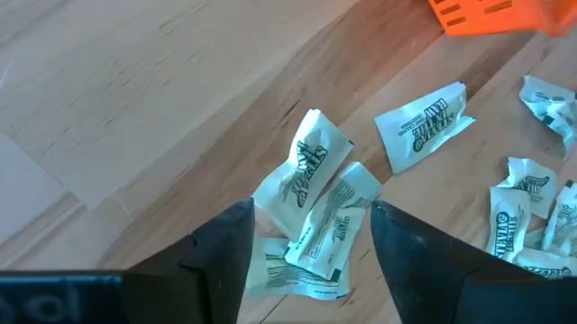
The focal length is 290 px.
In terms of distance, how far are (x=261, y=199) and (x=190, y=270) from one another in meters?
0.09

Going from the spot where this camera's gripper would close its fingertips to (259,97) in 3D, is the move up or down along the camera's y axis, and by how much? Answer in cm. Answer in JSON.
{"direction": "up", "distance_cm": 5.2}

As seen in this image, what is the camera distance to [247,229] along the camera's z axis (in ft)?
0.30

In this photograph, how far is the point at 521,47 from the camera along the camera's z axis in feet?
0.63

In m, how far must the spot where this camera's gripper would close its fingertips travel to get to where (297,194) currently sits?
0.04

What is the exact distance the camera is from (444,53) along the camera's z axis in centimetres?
17.4

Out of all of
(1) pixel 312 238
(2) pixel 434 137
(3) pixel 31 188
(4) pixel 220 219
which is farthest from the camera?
(2) pixel 434 137

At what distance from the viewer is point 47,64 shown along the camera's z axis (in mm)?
112

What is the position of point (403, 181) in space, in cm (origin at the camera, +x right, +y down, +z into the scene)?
(6.7, 1.0, 17.2)

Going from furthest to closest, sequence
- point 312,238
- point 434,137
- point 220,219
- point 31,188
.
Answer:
point 434,137 → point 312,238 → point 31,188 → point 220,219

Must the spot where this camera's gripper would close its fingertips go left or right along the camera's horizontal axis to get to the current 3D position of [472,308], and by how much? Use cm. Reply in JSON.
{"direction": "right", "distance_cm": 2.5}

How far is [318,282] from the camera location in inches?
6.18

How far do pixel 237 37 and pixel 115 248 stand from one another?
109 millimetres

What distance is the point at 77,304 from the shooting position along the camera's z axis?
0.04 metres

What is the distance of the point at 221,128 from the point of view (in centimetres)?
13.6

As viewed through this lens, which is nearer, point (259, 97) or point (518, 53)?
point (259, 97)

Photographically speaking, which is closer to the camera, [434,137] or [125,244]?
[125,244]

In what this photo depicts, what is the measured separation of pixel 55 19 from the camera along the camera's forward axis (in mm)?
112

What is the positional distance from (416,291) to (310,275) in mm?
86

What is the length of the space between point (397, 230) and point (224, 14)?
0.12 metres

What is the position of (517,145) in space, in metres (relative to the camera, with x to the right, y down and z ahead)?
(0.158, -0.014, 0.201)

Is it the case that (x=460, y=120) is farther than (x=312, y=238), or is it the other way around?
(x=460, y=120)

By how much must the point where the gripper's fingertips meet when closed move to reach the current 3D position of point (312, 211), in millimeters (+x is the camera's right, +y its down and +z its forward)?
(1, 5, 42)

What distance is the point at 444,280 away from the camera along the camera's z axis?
6.5 centimetres

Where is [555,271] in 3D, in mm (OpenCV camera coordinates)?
(189, 76, 206)

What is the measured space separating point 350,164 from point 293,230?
4.7cm

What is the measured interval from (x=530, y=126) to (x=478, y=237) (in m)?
0.09
